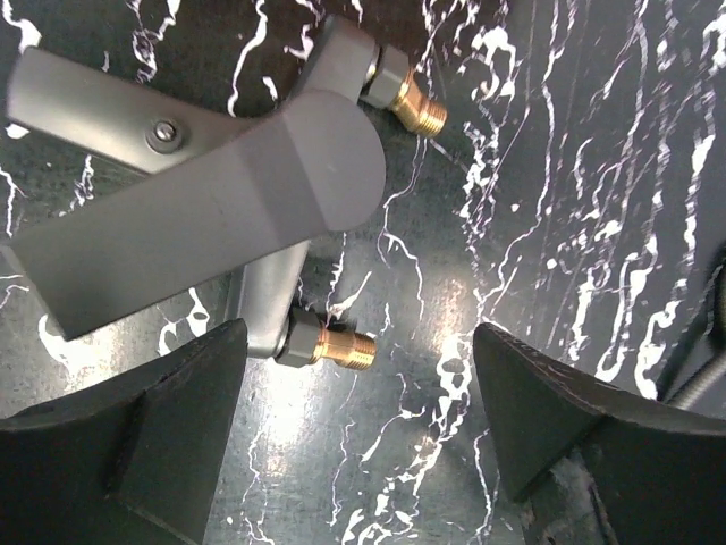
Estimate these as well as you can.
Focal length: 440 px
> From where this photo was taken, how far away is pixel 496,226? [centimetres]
28.3
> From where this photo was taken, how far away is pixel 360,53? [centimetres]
21.2
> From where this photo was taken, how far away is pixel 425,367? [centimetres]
27.9
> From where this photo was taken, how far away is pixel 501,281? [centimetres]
28.9
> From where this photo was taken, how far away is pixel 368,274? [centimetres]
26.1
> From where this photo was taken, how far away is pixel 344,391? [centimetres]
26.5
